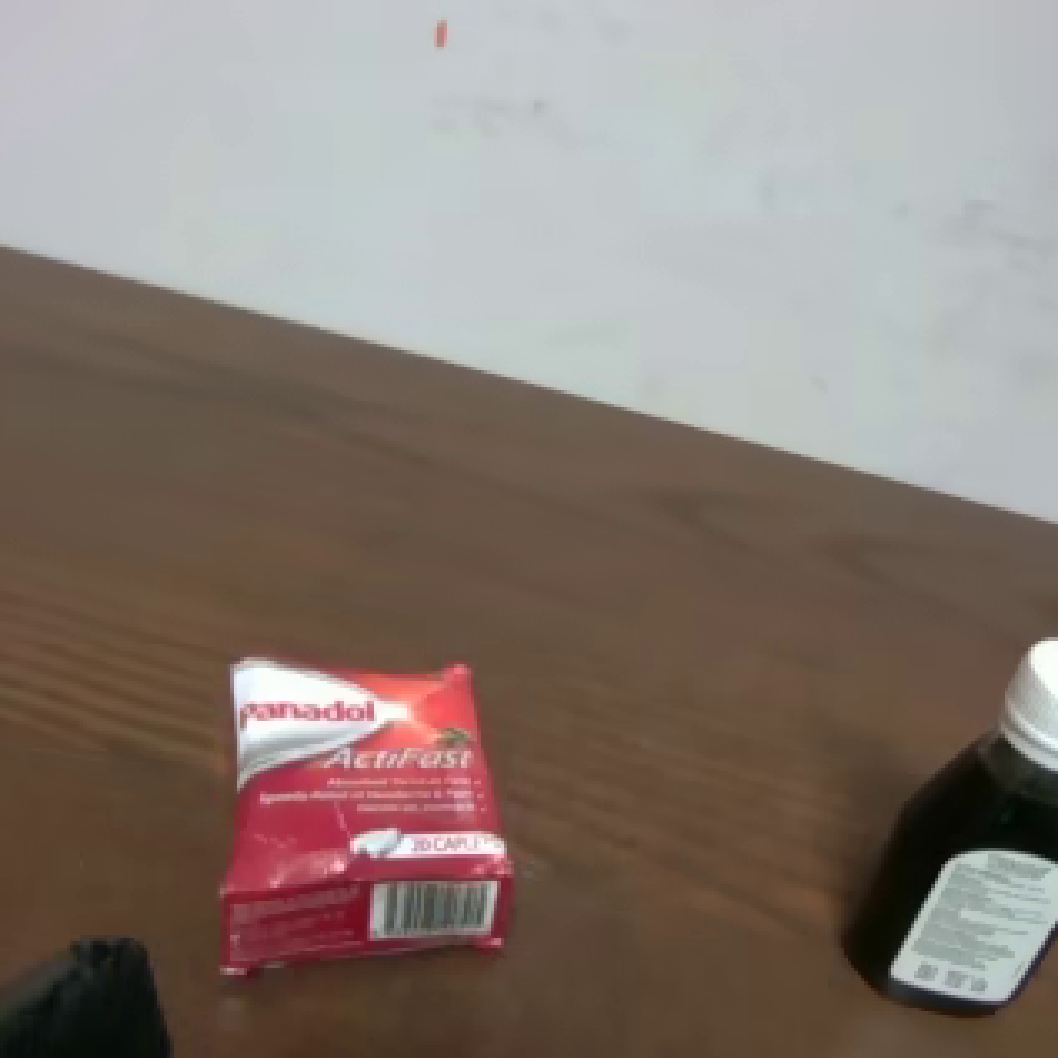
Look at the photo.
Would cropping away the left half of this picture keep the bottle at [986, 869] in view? Yes
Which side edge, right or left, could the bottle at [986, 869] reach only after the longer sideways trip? Left
